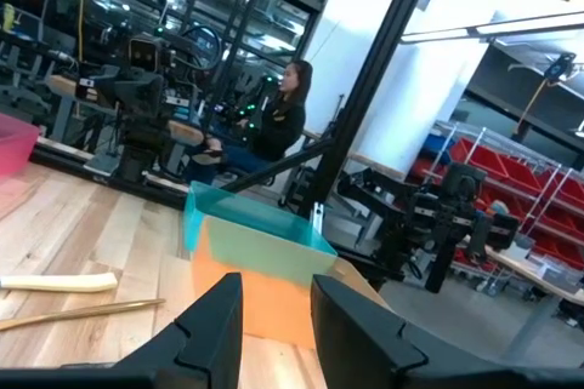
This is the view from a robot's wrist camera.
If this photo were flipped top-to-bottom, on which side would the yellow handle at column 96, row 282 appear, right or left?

left

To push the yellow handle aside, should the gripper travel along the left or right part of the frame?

left

